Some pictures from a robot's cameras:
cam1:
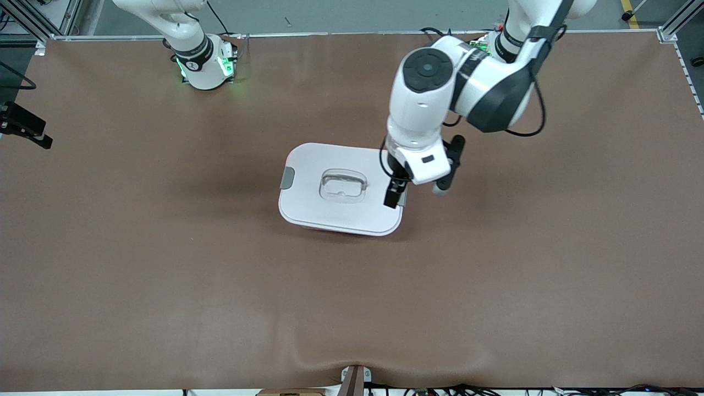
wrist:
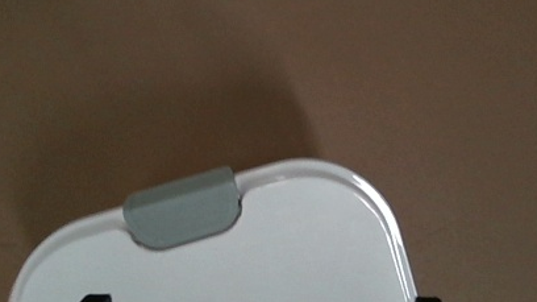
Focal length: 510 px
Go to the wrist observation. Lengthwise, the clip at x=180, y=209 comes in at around 0.07 m.
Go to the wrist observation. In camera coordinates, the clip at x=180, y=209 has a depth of 0.29 m.
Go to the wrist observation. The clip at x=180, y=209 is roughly 0.04 m across.
